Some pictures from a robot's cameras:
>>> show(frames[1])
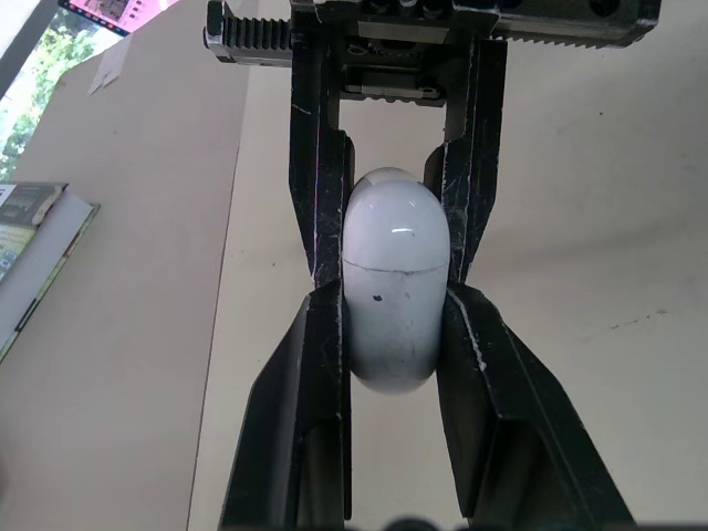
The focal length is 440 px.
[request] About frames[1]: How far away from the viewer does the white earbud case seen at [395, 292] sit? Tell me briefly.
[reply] 8 centimeters from the camera.
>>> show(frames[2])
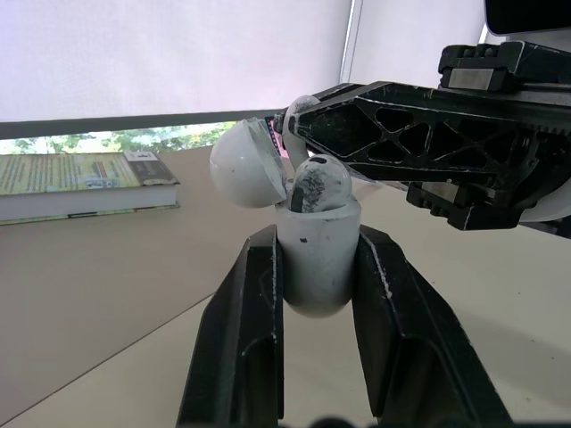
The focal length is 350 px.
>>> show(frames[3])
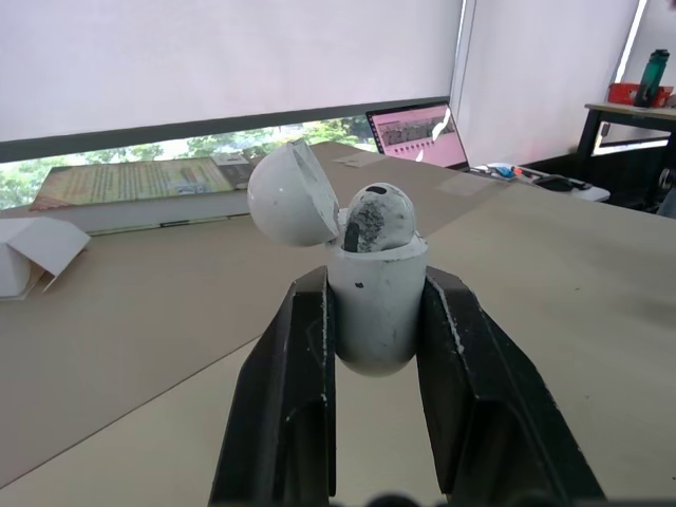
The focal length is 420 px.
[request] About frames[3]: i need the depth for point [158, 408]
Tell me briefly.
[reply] Estimated at 22 centimeters.
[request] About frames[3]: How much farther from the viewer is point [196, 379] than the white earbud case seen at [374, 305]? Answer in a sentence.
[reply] I'd say 16 centimeters.
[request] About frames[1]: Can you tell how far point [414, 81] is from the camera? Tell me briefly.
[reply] Estimated at 13 centimeters.
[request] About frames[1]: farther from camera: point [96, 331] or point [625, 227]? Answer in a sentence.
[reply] Point [96, 331] is the farther one.
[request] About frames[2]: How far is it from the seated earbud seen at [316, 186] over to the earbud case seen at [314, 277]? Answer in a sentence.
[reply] They're about 2 centimeters apart.
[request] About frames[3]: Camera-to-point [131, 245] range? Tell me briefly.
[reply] Maybe 39 centimeters.
